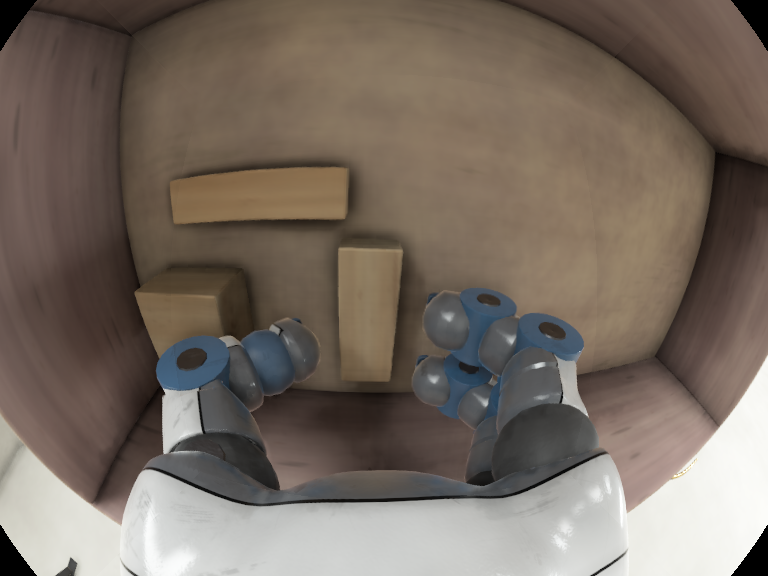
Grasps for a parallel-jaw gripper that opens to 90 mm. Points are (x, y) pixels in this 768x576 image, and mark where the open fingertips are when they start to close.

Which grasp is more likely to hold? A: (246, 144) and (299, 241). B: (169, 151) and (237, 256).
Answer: A

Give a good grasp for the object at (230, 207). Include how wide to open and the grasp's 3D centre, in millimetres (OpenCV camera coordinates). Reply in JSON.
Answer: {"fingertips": [[254, 143], [258, 241]], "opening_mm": 43, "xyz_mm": [-54, -40, 100]}

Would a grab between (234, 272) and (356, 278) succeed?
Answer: No

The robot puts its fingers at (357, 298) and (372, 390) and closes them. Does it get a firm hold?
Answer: No

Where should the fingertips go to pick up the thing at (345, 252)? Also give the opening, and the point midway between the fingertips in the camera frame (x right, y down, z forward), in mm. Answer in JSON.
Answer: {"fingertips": [[318, 310], [417, 313]], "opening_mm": 47, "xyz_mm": [-7, 11, 127]}

